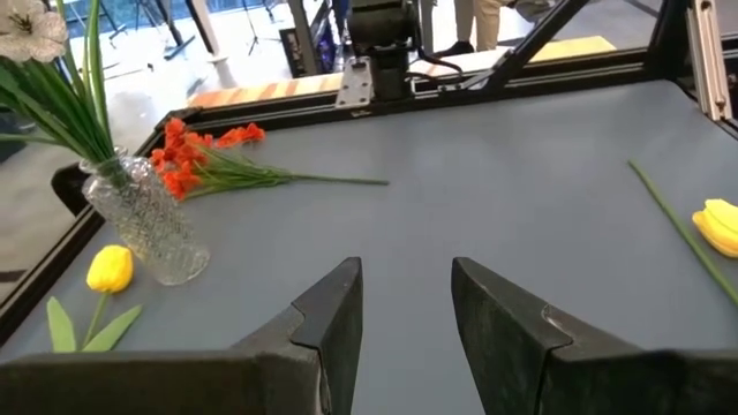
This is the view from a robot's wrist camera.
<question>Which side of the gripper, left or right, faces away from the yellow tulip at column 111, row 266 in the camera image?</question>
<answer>right</answer>
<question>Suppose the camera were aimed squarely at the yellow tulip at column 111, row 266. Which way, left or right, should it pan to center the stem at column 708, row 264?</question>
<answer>right</answer>
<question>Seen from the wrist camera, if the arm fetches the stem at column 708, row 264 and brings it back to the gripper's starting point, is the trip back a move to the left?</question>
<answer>yes</answer>
